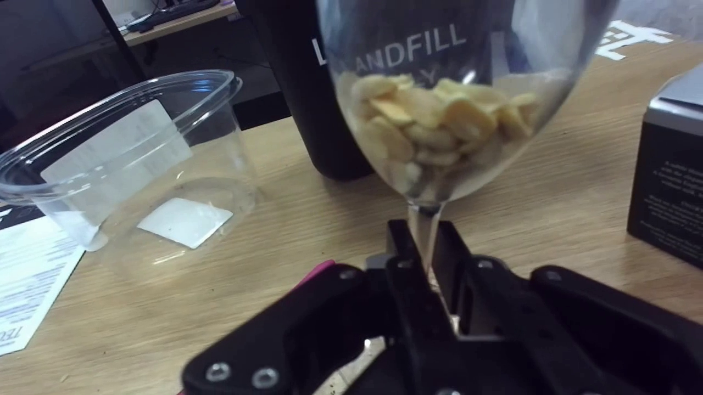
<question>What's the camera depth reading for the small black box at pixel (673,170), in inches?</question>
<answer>7.4 inches</answer>
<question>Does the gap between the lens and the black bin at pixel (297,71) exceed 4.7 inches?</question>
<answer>Yes</answer>
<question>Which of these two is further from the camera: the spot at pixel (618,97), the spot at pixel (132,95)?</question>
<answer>The spot at pixel (132,95)</answer>
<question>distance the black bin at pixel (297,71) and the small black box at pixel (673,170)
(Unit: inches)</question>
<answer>8.7 inches</answer>
